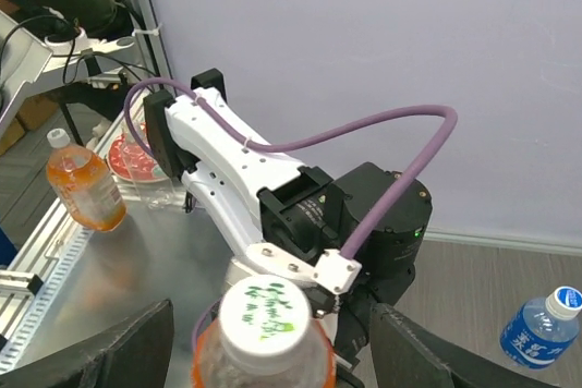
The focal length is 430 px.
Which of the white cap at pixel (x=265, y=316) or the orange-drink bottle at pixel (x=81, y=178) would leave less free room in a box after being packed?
the orange-drink bottle
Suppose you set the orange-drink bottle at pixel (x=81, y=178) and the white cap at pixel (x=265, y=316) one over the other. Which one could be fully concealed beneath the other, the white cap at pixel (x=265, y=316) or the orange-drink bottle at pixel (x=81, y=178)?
the white cap
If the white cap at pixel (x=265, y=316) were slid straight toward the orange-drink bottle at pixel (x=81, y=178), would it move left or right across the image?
left
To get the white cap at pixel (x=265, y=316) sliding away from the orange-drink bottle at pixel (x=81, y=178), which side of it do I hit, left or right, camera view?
left
